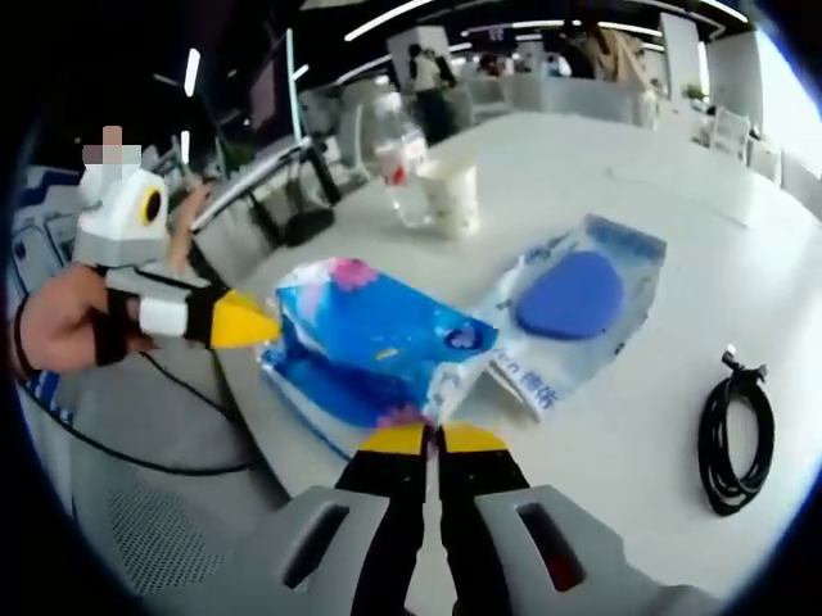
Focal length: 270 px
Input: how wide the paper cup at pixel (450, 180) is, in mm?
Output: 52 mm.
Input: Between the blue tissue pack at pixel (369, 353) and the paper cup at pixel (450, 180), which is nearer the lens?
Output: The blue tissue pack.
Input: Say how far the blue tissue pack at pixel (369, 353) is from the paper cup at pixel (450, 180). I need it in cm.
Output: 18.5 cm.
